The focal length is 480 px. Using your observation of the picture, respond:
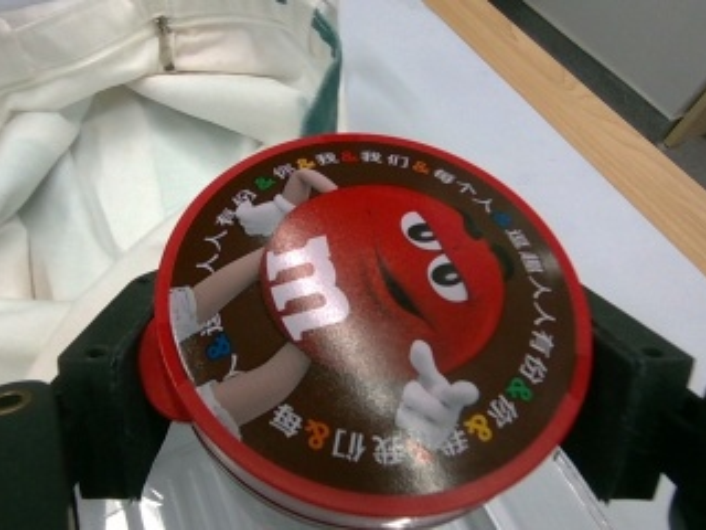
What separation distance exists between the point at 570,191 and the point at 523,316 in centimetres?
30.8

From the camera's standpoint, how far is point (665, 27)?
49.44 inches

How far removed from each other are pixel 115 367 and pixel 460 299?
0.173ft

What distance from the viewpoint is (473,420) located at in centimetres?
6.9

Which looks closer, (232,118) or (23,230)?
(23,230)

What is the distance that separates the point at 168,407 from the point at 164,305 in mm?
15

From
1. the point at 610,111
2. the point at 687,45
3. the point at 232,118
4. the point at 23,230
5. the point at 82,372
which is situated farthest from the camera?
the point at 687,45

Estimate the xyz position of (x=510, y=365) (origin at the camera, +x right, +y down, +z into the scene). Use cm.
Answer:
(2.3, 1.5, 7.4)

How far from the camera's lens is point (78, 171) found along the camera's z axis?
302 millimetres

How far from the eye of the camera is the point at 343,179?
3.54 inches

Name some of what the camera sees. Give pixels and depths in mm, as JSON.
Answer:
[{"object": "bag", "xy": [29, 199], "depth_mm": 280}, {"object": "tin", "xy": [371, 332], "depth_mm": 74}]

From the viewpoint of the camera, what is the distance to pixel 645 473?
7.5 cm

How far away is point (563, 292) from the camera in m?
0.081

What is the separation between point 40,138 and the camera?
0.897 ft

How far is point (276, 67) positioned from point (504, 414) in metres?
0.313

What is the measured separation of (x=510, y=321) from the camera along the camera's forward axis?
0.255ft

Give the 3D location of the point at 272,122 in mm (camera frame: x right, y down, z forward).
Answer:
(-51, -90, 299)

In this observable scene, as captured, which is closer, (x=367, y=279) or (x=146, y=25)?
(x=367, y=279)
